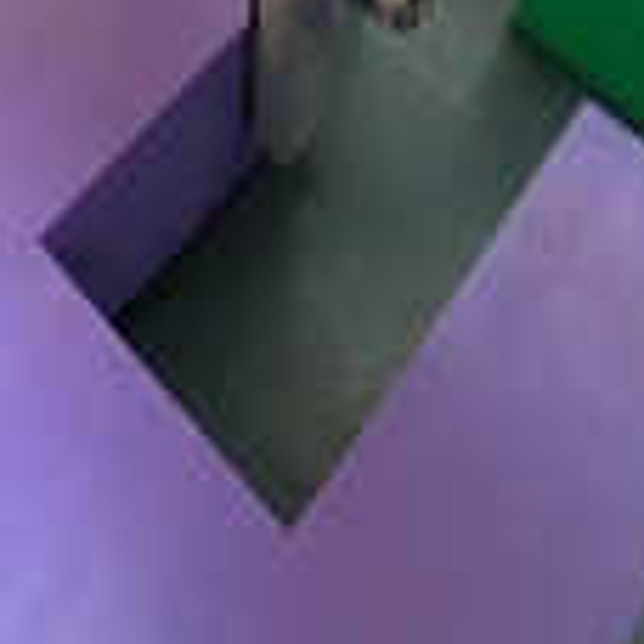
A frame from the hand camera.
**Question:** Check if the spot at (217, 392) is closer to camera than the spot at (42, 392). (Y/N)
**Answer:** N

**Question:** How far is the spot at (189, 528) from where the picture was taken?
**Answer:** 10.3 cm

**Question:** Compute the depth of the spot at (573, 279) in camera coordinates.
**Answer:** 12.7 cm

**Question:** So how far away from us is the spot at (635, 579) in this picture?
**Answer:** 11.1 cm

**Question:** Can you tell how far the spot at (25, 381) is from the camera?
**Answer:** 10.6 cm

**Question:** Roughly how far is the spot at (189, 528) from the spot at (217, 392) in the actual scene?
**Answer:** 3.7 cm

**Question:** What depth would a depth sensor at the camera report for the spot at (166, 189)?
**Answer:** 14.0 cm

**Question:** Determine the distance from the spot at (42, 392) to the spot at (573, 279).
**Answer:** 7.2 cm

